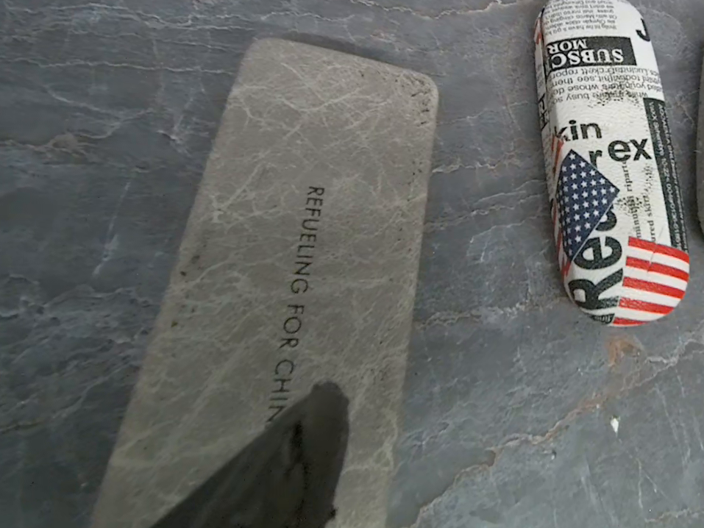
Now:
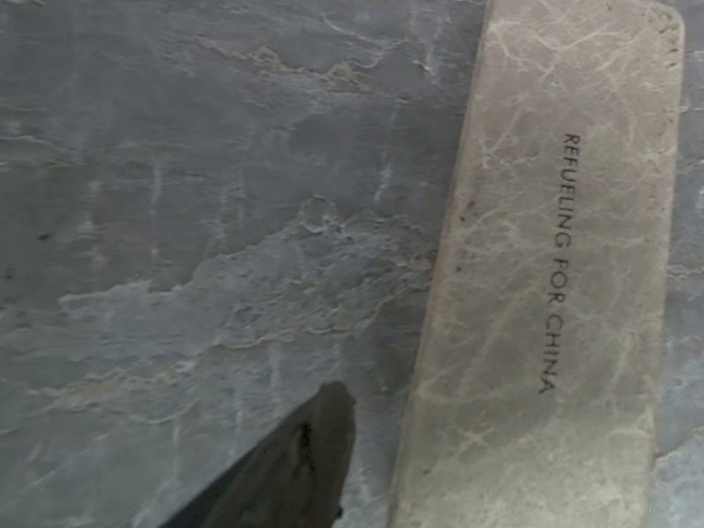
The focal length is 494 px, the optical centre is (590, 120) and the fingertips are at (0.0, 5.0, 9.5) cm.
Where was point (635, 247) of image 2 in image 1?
[378, 287]
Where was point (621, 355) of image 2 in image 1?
[358, 392]
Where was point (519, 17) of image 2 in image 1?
[266, 82]
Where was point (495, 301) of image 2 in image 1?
[216, 353]
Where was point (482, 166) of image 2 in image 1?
[211, 221]
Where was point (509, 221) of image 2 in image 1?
[239, 272]
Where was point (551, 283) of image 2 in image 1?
[284, 329]
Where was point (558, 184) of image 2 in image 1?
[298, 234]
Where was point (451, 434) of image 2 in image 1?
[148, 501]
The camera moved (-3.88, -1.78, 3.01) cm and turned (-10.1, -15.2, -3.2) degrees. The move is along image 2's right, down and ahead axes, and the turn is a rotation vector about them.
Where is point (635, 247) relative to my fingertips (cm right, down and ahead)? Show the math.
Match in image 1: (378, 287)
Lens distortion: small
With the camera's turn undone = (378, 287) rotated by (10.1, 15.2, 3.2) degrees = (520, 179)
Parallax in x = 520 - 635 = -115 px
Pixels from centre = 520 - 590 = -70 px
Depth = (focal length * move right - pixels from centre * move ahead) / parallax = (494 * (-3.88) - (-70) * 3.01) / (-115) = (-1916.72 - (-210.7)) / (-115) = -1706.02 / (-115) = 14.8 cm
Right of the camera ≈ 1.4 cm
Down from the camera ≈ 3.6 cm
From the fingertips = (right, down, depth) - fingertips = (1.4, 3.6, 14.8) - (0.0, 5.0, 9.5) = (1.4, -1.4, 5.3) cm
Between the fingers? no
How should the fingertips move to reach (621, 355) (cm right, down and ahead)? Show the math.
Match in image 1: (358, 392)
Lens distortion: small
With the camera's turn undone = (358, 392) rotated by (10.1, 15.2, 3.2) degrees = (504, 263)
Parallax in x = 504 - 621 = -117 px
Pixels from centre = 504 - 590 = -86 px
Depth = (focal length * move right - pixels from centre * move ahead) / parallax = (494 * (-3.88) - (-86) * 3.01) / (-117) = (-1916.72 - (-258.86)) / (-117) = -1657.86 / (-117) = 14.2 cm
Right of the camera ≈ 0.9 cm
Down from the camera ≈ 6.3 cm
From the fingertips = (right, down, depth) - fingertips = (0.9, 6.3, 14.2) - (0.0, 5.0, 9.5) = (0.9, 1.3, 4.7) cm
Between the fingers? no
